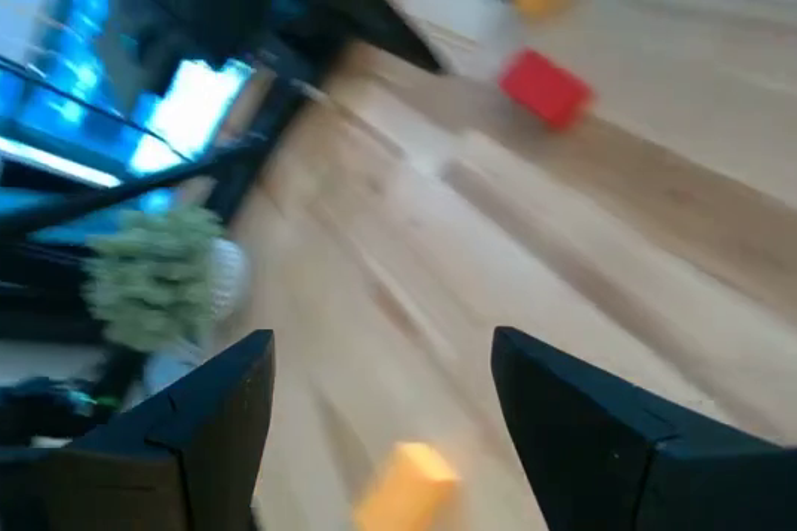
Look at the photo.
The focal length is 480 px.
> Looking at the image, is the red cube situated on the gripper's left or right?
right
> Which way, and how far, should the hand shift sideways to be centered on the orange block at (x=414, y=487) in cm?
right by 3.1 cm
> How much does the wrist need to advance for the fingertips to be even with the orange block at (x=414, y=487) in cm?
approx. 12.2 cm
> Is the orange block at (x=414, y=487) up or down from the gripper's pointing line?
down
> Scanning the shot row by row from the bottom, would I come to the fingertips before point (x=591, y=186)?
yes
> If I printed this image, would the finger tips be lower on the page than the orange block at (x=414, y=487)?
no
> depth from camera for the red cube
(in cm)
approx. 30.5 cm
